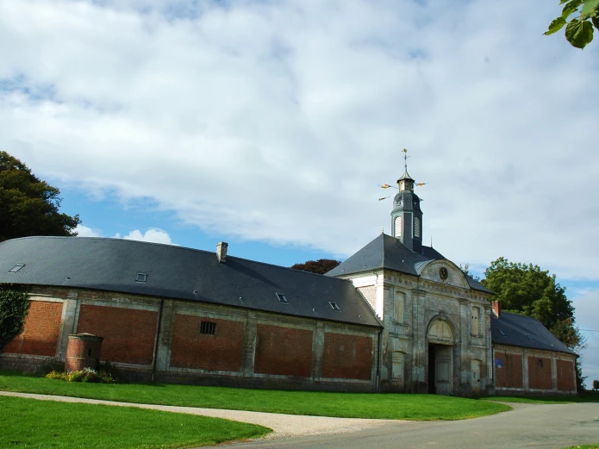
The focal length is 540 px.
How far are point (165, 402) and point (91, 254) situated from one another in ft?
42.8

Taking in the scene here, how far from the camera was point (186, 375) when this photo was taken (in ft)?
89.1

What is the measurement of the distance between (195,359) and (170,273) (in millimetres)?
4900

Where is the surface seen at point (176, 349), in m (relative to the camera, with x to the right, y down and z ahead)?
(-6.22, 6.31, 27.28)

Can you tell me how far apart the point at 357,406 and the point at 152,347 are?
10553 millimetres

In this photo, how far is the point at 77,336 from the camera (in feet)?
77.7

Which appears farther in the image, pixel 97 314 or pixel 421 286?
pixel 421 286

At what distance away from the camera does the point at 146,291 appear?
89.2ft

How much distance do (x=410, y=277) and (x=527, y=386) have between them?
16771 millimetres

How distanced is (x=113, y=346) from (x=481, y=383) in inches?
1094

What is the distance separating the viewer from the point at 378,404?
24321 millimetres

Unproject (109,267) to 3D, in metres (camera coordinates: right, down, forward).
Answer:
(-9.98, 2.26, 28.26)

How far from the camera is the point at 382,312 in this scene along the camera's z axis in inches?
1402

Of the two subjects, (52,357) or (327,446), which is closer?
(327,446)

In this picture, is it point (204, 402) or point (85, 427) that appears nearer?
point (85, 427)

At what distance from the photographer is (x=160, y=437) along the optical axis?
12164 millimetres

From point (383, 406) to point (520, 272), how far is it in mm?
42995

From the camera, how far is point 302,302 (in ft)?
107

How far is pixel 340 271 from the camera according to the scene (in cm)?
4030

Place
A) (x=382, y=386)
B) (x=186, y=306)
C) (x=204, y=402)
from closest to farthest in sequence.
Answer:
(x=204, y=402) → (x=186, y=306) → (x=382, y=386)

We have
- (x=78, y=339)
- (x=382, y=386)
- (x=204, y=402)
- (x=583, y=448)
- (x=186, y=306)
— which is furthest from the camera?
(x=382, y=386)

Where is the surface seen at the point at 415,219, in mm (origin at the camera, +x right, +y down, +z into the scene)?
(9174, -403, 42925)

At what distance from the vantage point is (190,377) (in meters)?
27.2
